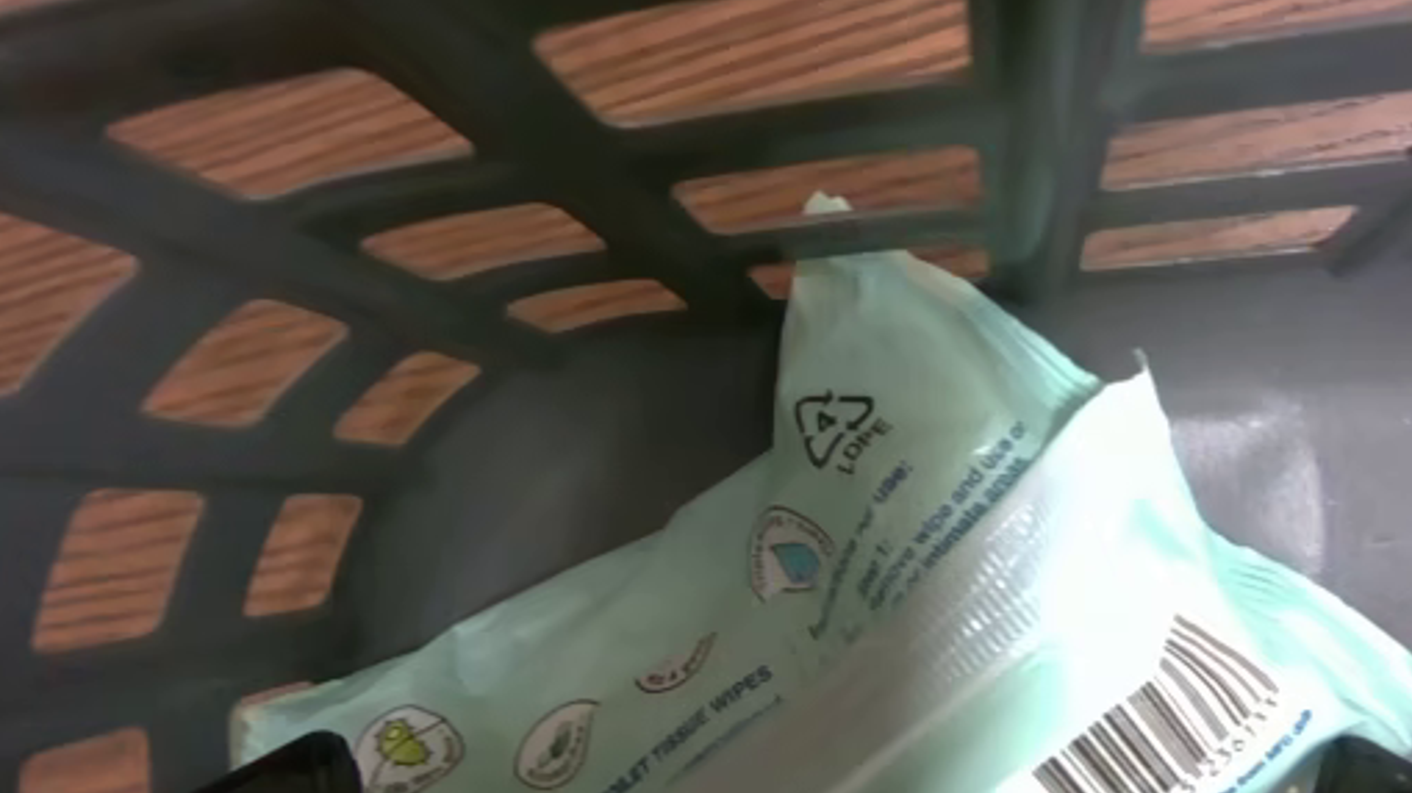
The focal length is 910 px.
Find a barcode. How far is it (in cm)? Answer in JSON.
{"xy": [1124, 774], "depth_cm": 8.5}
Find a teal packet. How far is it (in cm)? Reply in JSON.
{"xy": [1049, 675], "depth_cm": 8.6}
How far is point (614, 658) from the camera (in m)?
0.108
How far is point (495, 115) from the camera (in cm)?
6.3
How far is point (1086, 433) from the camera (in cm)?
8.8
